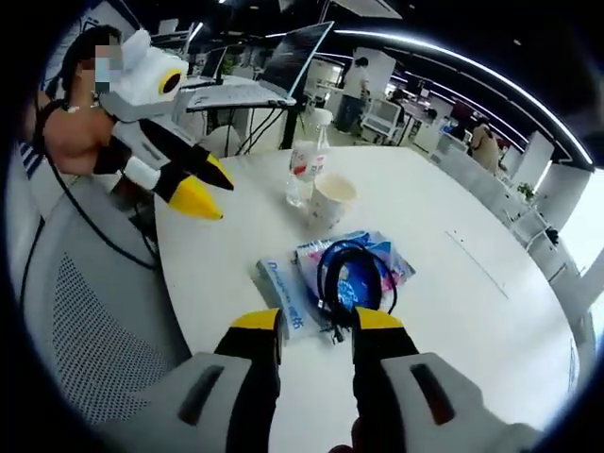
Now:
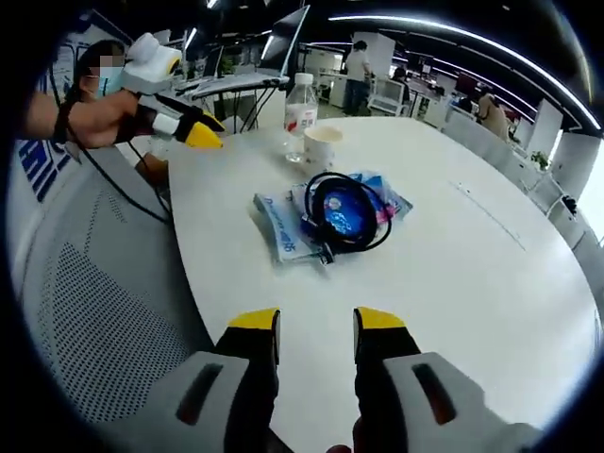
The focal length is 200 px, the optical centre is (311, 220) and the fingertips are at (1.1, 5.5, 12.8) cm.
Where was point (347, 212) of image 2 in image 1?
[354, 281]
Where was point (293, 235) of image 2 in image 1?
[300, 308]
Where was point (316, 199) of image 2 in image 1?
[329, 277]
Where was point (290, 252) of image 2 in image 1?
[298, 329]
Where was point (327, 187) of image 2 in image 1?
[340, 260]
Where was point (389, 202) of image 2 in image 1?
[394, 269]
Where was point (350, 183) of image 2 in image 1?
[362, 254]
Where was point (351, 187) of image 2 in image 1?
[363, 258]
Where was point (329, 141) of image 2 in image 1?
[341, 199]
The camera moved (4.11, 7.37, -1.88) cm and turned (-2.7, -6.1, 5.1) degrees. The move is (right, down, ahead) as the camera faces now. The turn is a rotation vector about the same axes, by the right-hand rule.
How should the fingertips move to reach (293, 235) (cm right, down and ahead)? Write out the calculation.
Same point in image 1: (300, 308)
Lens distortion: too large to triangulate
Estimated depth ≈ 23.6 cm
Right of the camera = (x − centre x) × depth / focal length = (293 − 311) × 23.6 / 200 = -2.1 cm
Down from the camera = (y − centre y) × depth / focal length = (235 − 220) × 23.6 / 200 = 1.8 cm
Offset = (right, down, depth) − fingertips = (-2.1, 1.8, 23.6) − (1.1, 5.5, 12.8) = (-3.2, -3.7, 10.8) cm
Is that point where the fingertips would close? no
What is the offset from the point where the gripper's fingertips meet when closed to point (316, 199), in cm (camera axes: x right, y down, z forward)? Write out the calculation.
Same point in image 1: (329, 277)
Lens distortion: small
Corrected for the turn = (329, 277) rotated by (2.7, 6.1, -5.1) degrees = (355, 265)
Disparity in y = 265 − 199 = 66 px
Pixels from centre = 265 − 220 = 45 px
Depth = (focal length × move down − pixels from centre × move ahead) / disparity = (200 × 7.37 − 45 × (-1.88)) / 66 = (1474 − (-84.6)) / 66 = 1558.6 / 66 = 23.6 cm
Right of the camera = (x − centre x) × depth / focal length = (316 − 311) × 23.6 / 200 = 0.6 cm
Down from the camera = (y − centre y) × depth / focal length = (199 − 220) × 23.6 / 200 = -2.5 cm
Offset = (right, down, depth) − fingertips = (0.6, -2.5, 23.6) − (1.1, 5.5, 12.8) = (-0.5, -8.0, 10.8) cm
Is that point where the fingertips would close? no
